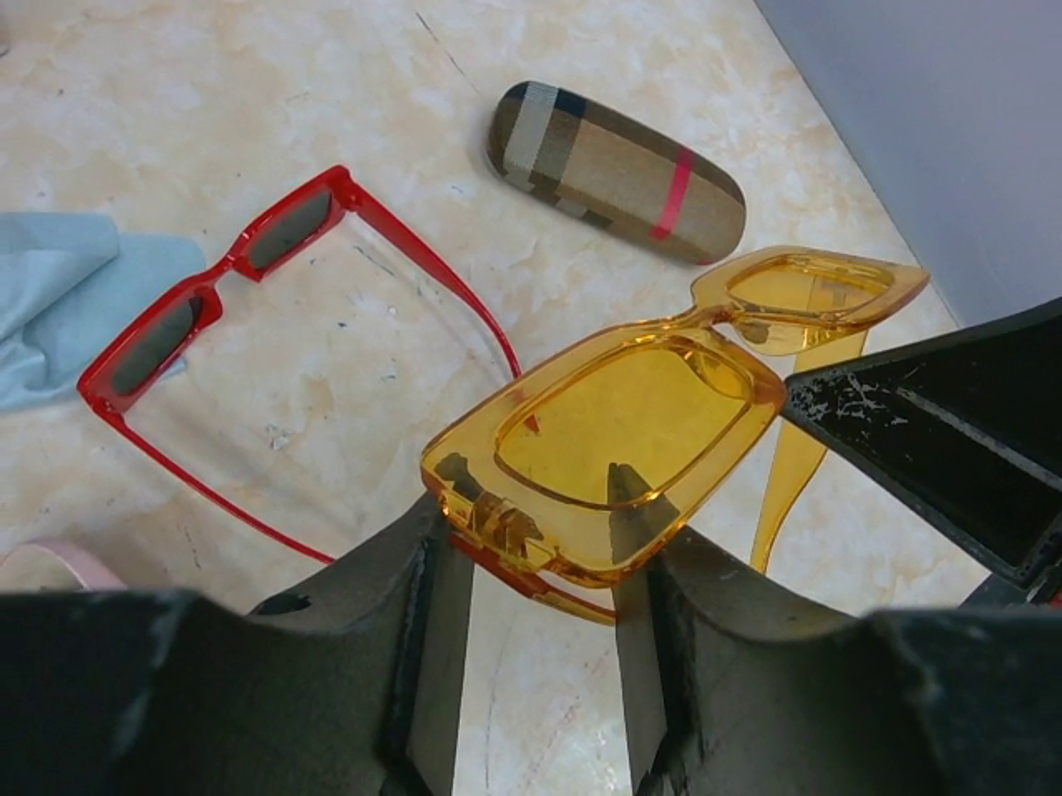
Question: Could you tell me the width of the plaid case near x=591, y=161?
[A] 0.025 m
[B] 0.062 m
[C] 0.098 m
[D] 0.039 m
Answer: B

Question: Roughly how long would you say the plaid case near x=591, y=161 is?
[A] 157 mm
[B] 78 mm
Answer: A

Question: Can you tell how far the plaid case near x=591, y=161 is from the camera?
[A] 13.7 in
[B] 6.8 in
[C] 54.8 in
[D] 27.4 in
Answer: A

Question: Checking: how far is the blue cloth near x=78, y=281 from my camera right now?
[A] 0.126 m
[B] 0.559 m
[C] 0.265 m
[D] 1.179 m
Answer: C

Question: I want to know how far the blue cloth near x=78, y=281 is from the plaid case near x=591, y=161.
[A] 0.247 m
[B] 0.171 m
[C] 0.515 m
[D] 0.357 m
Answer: A

